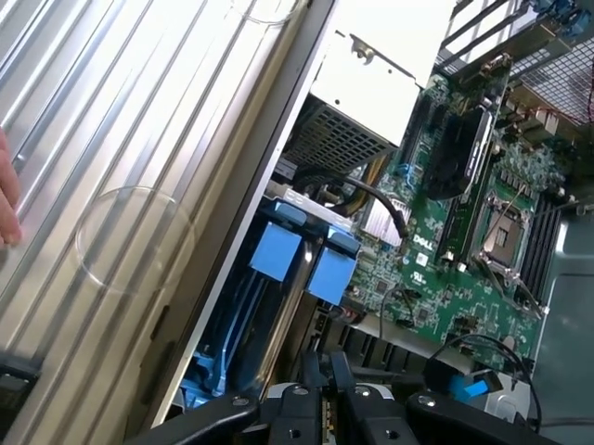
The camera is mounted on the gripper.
**Question:** Which is closest to the camera between point (x=373, y=302) and the similar blue-framed drive at (x=277, y=249)?
**Answer:** the similar blue-framed drive at (x=277, y=249)

**Question:** Work out how far point (x=305, y=171) is from the camera's viewpoint. No need to be exact.
**Answer:** 11 inches

**Question:** What's the camera depth reading for point (x=235, y=399)? No need to be exact.
**Answer:** 4 inches

**Question:** which one closer to camera, point (x=305, y=245) or point (x=496, y=144)?
**Answer:** point (x=305, y=245)

